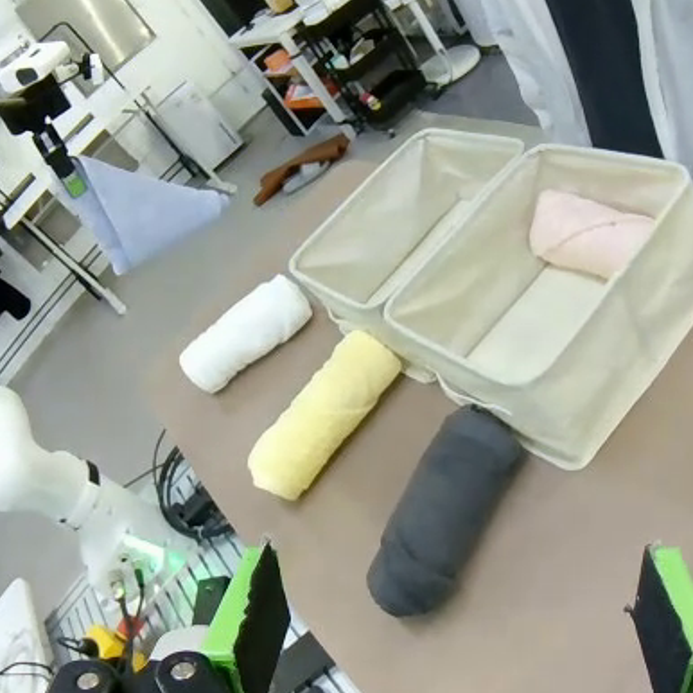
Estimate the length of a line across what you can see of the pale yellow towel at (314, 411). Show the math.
Physical size ≈ 7.5 cm
Opposite edges: (296, 396), (346, 437)
Apparent size = √((346 - 296)² + (437 - 396)²) = 65 px
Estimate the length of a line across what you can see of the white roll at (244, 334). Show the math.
Physical size ≈ 8.6 cm
Opposite edges: (226, 311), (262, 356)
Apparent size = √((262 - 226)² + (356 - 311)²) = 58 px
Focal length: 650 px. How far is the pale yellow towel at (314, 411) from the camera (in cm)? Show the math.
Distance from the camera = focal length × physical size / apparent size = 650 × 7.5 / 65 = 75.0 cm
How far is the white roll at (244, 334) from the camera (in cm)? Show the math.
Distance from the camera = focal length × physical size / apparent size = 650 × 8.6 / 58 = 96.4 cm
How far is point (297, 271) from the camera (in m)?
0.795
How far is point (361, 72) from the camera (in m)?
3.009
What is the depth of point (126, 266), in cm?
85.2
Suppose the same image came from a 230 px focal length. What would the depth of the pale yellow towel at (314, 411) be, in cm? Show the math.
Distance from the camera = focal length × physical size / apparent size = 230 × 7.5 / 65 = 26.5 cm
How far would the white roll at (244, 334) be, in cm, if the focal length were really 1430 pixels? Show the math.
Distance from the camera = focal length × physical size / apparent size = 1430 × 8.6 / 58 = 212.0 cm
